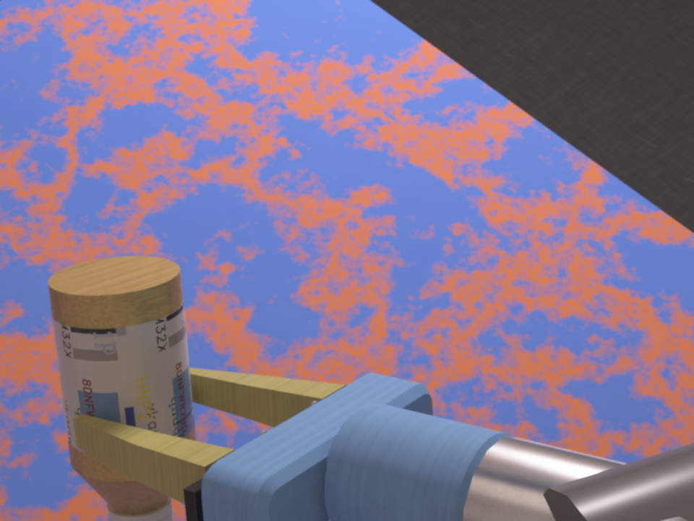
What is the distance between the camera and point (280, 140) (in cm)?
92.0

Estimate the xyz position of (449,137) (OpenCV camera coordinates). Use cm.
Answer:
(7.6, -9.2, 92.7)

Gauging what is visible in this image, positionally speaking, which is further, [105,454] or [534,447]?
[105,454]

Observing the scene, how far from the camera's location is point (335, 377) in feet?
2.60

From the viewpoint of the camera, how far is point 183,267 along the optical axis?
84.3 cm

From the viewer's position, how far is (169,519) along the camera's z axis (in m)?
0.58

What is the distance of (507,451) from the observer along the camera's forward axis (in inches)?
17.57

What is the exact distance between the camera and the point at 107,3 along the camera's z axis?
3.315 ft

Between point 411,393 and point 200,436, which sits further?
point 200,436

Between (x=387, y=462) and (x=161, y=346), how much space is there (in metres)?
0.13

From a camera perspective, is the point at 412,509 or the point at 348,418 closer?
the point at 412,509

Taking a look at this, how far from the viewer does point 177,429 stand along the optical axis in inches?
21.94

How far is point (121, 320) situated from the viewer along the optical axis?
0.53 m

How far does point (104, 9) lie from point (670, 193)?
1083 mm

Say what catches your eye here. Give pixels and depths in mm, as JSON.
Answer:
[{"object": "bottle", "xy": [123, 365], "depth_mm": 535}]

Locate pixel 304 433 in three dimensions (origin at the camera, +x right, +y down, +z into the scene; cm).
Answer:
(-1.7, 6.8, 49.1)

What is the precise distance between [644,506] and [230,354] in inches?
17.29

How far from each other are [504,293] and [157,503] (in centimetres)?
33.9
